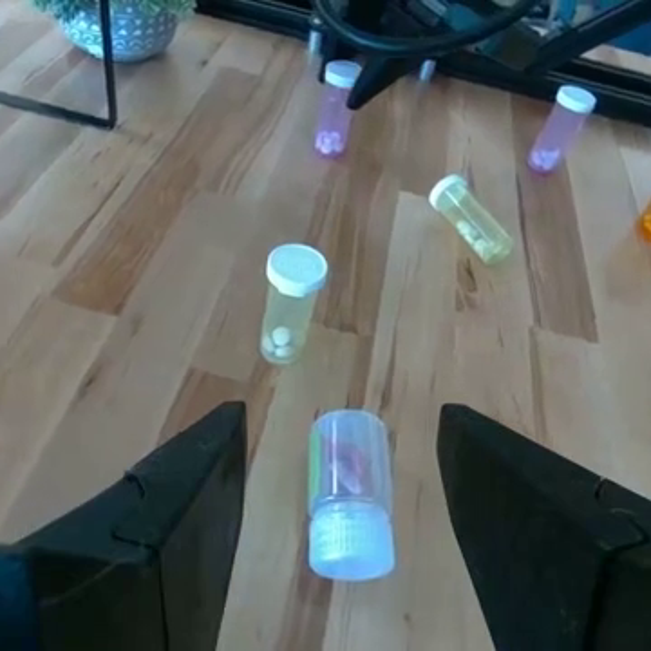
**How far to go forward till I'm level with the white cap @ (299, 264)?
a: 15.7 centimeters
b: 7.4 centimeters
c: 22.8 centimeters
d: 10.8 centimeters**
a

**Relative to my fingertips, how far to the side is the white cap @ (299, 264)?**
1.1 centimeters left.

